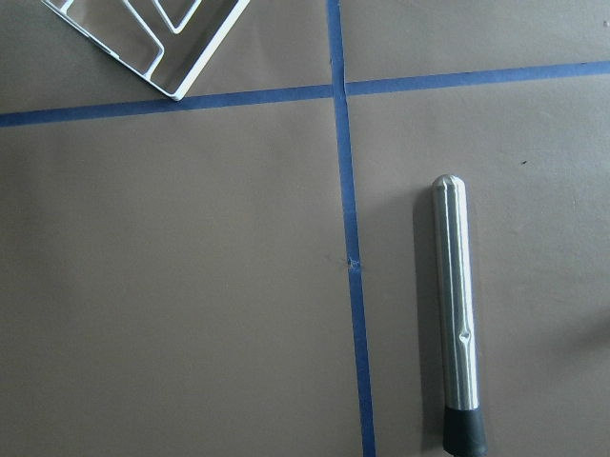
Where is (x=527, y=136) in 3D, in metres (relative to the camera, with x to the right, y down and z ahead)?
(0.170, -0.072, 0.339)

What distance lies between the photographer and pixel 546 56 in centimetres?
33.6

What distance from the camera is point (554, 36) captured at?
1.101 ft

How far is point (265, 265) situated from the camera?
1.127ft

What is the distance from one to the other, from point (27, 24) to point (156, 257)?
0.20m

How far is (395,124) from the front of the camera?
33.9cm

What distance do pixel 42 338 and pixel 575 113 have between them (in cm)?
44.7

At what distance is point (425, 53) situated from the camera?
336mm

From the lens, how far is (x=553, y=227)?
1.124 feet

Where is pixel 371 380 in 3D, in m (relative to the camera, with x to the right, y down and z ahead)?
(0.052, 0.117, 0.348)

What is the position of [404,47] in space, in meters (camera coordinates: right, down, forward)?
(0.075, -0.140, 0.336)

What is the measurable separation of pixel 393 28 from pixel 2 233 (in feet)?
1.11

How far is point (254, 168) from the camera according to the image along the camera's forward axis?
13.39 inches

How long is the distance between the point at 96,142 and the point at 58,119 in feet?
0.11

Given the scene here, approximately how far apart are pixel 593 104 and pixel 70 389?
1.517 feet

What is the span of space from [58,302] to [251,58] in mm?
240

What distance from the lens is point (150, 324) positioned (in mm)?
345

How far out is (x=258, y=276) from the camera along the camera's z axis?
34.4 cm
